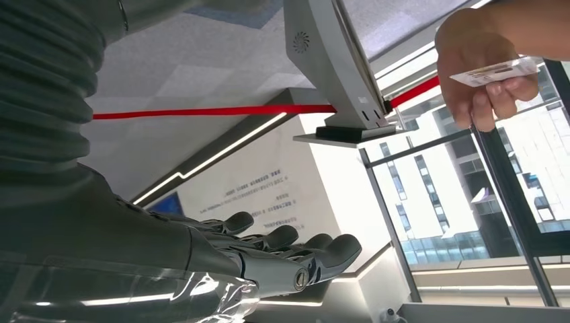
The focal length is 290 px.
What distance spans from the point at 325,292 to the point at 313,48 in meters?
2.899

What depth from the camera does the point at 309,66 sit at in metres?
1.279

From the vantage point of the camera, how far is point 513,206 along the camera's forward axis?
9.754ft

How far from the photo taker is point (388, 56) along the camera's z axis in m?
3.408

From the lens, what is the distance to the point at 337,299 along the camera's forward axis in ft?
10.618

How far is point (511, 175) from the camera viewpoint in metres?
2.960

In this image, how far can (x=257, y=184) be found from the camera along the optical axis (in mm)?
3821

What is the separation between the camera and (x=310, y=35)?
4.113ft

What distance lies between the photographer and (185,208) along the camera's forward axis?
4.924 meters

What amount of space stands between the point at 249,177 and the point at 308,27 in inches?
110.97

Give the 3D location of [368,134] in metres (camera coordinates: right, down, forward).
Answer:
(0.322, -0.116, 1.117)

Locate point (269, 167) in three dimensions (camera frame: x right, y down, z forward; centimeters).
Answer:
(-19.7, 3.6, 368.9)

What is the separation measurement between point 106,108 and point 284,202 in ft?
6.938

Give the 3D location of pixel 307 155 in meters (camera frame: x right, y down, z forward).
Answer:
(0.261, -0.106, 3.319)

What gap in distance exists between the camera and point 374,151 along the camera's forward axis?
406.0 cm
